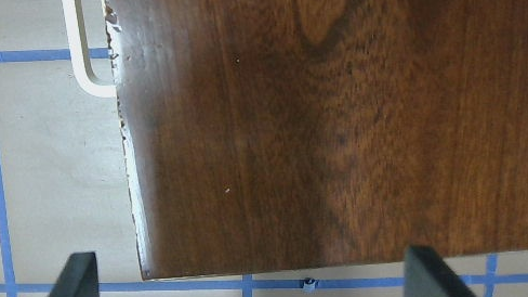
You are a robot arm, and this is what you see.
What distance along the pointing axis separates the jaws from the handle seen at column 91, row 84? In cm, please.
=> Close to 14.6 cm.
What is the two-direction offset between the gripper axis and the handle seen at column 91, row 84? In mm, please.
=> The gripper should go 84 mm to the left and 39 mm up.
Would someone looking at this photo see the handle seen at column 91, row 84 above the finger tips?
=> Yes.
